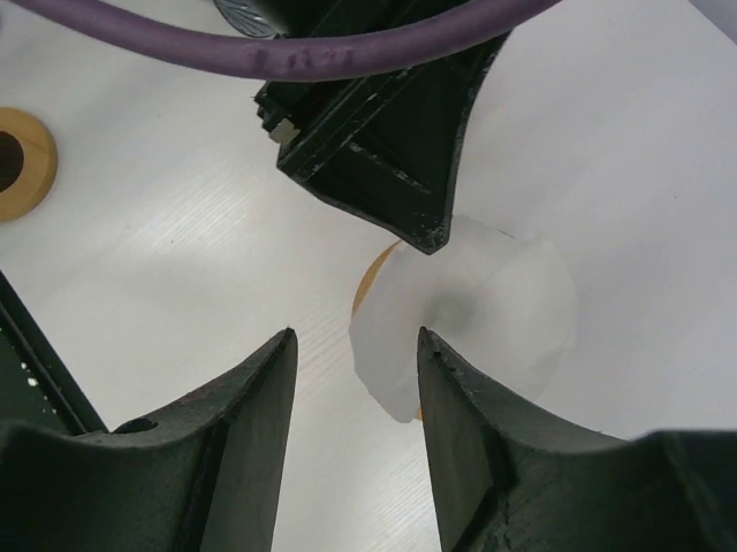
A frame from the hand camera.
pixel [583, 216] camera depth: 42.1 cm.
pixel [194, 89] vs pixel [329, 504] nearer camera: Pixel [329, 504].
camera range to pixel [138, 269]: 43.7 cm.
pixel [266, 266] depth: 43.1 cm.
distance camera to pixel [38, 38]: 47.7 cm.
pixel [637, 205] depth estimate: 42.0 cm.
